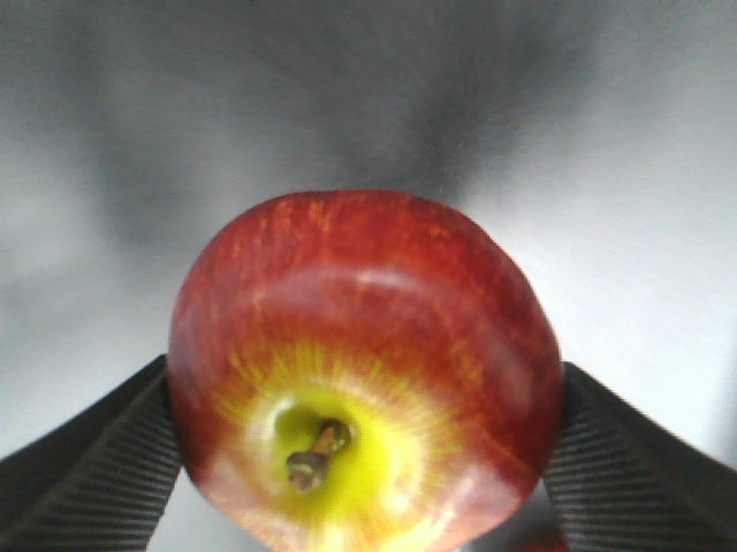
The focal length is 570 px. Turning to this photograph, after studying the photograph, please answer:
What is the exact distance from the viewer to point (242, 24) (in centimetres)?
17.1

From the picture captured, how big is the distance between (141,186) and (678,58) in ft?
0.55

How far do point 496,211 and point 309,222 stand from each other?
96mm

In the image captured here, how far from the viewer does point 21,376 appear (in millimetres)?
212

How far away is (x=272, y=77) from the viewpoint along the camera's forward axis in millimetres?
175

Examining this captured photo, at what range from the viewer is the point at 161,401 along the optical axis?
0.11 m

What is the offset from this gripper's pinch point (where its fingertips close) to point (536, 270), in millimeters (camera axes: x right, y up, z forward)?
(55, 26, 68)

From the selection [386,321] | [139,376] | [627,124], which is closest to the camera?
[386,321]

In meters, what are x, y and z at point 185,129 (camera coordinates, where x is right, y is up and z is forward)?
(-0.059, 0.041, 0.182)

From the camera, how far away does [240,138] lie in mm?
181

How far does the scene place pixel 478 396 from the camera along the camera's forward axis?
0.319ft

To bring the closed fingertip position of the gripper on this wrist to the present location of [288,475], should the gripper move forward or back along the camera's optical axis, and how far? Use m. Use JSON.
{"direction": "back", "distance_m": 0.020}

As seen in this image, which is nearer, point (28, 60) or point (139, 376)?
point (139, 376)

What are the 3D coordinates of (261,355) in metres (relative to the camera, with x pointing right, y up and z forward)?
(-0.018, -0.017, 0.096)

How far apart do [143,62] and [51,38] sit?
0.095 feet

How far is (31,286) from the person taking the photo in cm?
20.3

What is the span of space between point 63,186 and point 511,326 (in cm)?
16.2

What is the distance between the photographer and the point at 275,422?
0.333ft

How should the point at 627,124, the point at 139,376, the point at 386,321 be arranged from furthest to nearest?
the point at 627,124 > the point at 139,376 > the point at 386,321

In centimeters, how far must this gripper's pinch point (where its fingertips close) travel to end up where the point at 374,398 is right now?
2.8

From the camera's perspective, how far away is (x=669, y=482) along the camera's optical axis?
7.7cm

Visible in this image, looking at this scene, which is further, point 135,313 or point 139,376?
point 135,313

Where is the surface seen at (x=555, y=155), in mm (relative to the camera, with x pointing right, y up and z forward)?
(57, 31, 175)

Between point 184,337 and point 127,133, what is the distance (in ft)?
0.35

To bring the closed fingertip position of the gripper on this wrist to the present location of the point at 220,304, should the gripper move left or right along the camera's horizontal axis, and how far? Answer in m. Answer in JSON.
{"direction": "left", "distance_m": 0.026}

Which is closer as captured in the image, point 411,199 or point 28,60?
point 411,199
